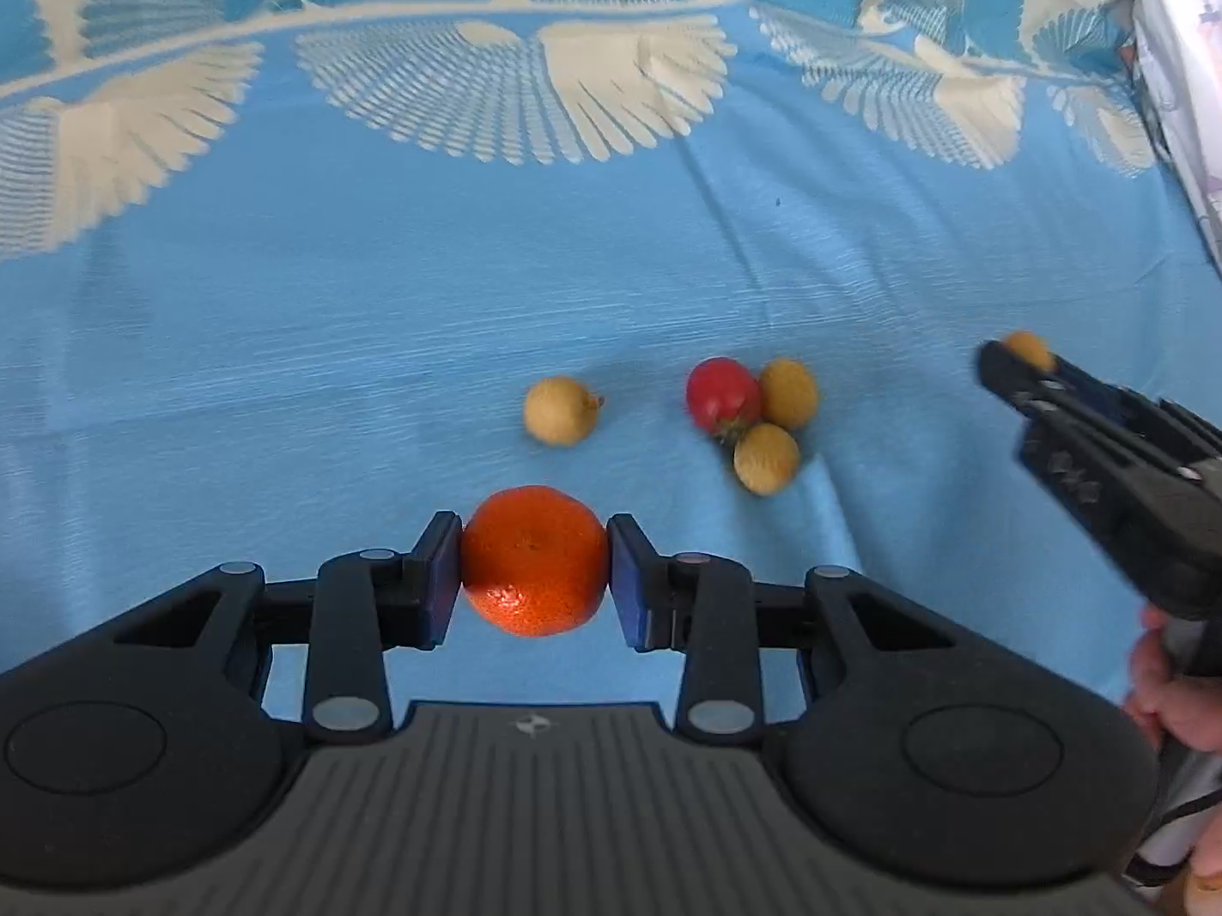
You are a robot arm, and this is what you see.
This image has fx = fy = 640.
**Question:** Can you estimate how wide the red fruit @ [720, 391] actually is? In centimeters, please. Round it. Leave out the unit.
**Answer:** 3

